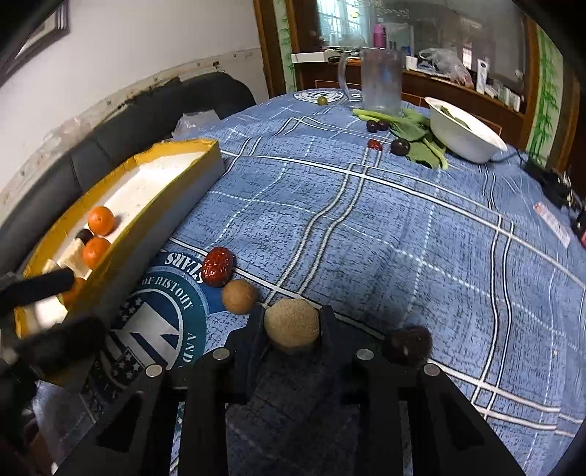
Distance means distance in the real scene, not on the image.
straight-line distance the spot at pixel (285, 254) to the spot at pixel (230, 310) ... 5.7 cm
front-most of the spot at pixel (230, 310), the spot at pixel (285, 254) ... The spot at pixel (230, 310)
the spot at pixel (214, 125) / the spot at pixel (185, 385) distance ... 44.0 cm
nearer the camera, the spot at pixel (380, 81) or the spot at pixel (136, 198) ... The spot at pixel (136, 198)
